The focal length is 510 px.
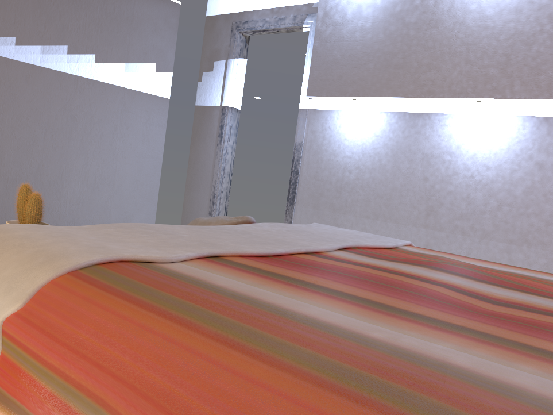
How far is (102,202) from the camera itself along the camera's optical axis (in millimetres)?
4525

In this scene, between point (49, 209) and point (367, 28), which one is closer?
point (367, 28)

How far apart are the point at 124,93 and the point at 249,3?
1.44m

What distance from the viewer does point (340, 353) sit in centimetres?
73

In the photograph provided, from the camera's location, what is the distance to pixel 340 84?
3862mm

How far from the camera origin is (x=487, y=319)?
103 centimetres

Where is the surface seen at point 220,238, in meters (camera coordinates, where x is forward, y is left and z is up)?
(1.59, 0.18, -0.10)

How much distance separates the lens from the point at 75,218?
4.35 m

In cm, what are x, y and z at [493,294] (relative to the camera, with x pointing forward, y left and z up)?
(137, -59, -23)

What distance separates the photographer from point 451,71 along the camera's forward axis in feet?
10.9

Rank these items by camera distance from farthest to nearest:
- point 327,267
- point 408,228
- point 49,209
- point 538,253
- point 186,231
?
point 49,209 > point 408,228 > point 538,253 > point 186,231 > point 327,267

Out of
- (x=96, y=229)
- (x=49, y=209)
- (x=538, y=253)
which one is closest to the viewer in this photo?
(x=96, y=229)

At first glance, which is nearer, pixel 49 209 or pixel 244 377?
pixel 244 377

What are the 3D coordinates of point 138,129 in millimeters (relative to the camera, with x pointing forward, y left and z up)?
(4699, 1274, 722)

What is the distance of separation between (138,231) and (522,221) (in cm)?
264

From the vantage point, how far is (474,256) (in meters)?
3.43

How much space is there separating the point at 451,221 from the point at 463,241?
0.51ft

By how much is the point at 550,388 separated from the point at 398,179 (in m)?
3.18

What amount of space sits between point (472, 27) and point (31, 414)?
3.30m

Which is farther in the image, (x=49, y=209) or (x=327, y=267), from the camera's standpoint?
(x=49, y=209)

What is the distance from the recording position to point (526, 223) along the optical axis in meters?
3.23

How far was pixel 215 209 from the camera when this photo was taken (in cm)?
497

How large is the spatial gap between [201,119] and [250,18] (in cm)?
108
